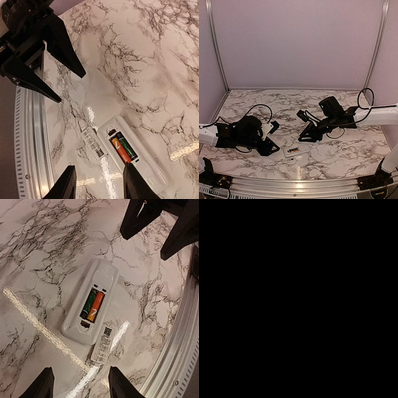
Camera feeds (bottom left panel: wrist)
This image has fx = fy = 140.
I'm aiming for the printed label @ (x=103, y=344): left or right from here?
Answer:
Right.
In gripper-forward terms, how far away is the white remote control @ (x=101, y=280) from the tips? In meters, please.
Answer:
Approx. 0.130 meters.
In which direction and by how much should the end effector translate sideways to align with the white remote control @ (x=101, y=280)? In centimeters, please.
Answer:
Right 3.0 centimeters.
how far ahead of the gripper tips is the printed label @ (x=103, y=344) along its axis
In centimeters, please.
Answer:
Approx. 8.6 centimeters.
